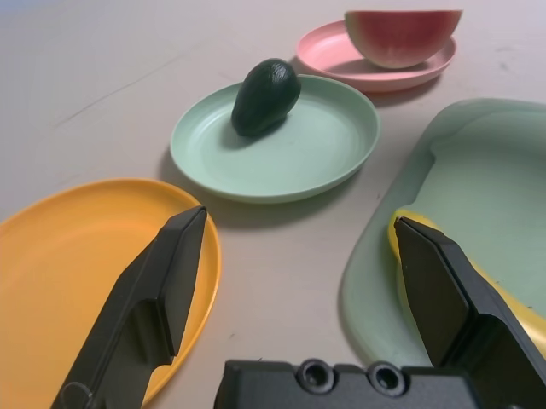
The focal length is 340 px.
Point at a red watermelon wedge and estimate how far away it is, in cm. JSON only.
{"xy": [401, 36], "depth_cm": 38.4}
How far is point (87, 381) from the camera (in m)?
0.061
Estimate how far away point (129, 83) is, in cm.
48.1
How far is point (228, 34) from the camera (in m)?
0.556
